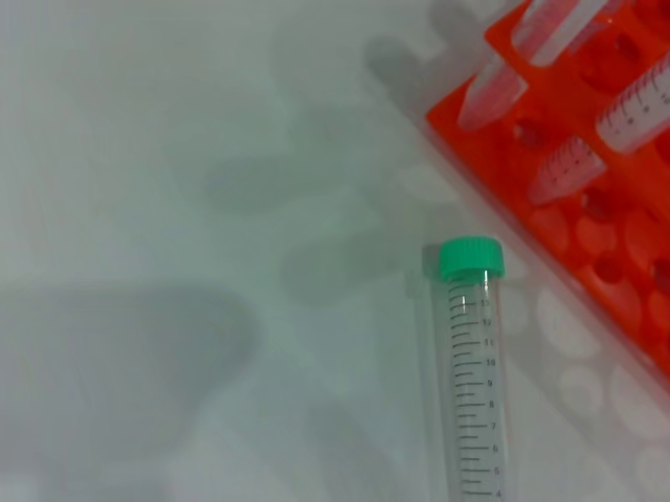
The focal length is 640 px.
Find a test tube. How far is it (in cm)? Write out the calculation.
Location: (466, 305)
Edge pixels: (439, 371), (502, 369)
Size in pixels = √((502 - 439)² + (371 - 369)²) = 63 px
True size ≈ 2.0 cm
Depth = focal length · true size / size in pixels = 640 · 2.0 / 63 = 20.3 cm
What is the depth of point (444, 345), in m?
0.212
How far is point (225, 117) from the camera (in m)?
0.218
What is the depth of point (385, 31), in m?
0.249
